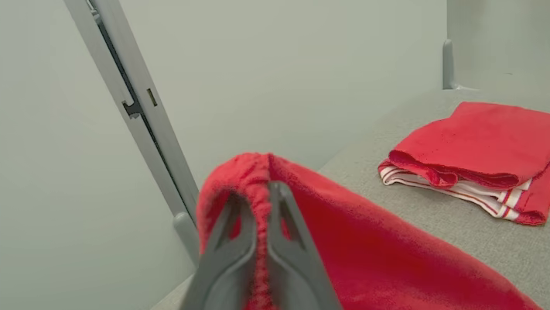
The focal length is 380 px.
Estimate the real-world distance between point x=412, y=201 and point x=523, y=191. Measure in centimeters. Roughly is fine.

12 cm

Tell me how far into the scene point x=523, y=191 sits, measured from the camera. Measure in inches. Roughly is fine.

17 in

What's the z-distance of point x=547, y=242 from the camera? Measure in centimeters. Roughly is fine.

39 cm

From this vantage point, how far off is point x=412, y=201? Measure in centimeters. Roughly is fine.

49 cm

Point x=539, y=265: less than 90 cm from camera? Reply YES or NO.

YES

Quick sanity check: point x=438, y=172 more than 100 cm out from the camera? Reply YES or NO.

NO

